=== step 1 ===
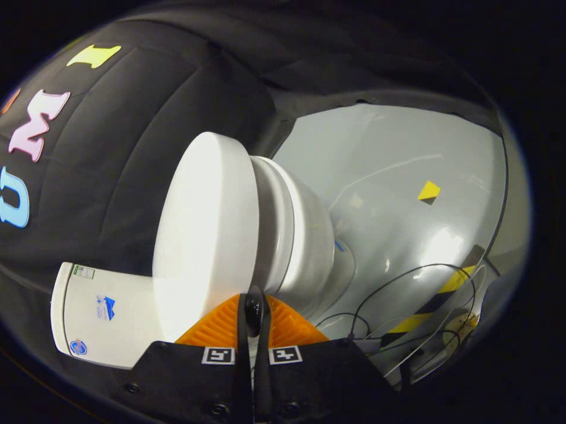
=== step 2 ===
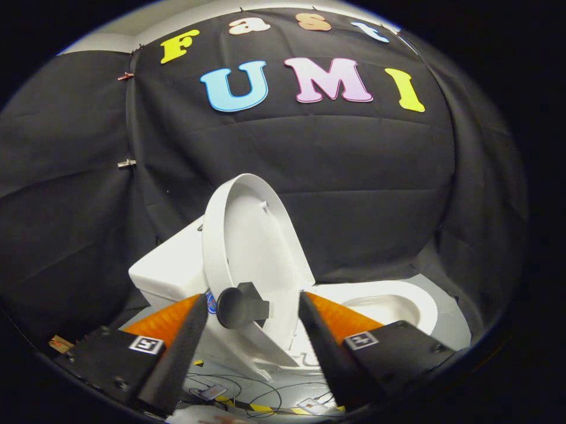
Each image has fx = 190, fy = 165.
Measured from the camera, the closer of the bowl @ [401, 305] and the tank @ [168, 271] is the tank.
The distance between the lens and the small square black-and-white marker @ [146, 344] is 53 mm.
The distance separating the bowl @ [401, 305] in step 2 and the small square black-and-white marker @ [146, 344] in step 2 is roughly 595 mm.
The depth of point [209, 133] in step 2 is 722 mm.
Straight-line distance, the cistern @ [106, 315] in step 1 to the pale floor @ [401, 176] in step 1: 824 mm.
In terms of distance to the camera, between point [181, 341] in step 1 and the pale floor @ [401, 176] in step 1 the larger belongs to the pale floor @ [401, 176] in step 1.
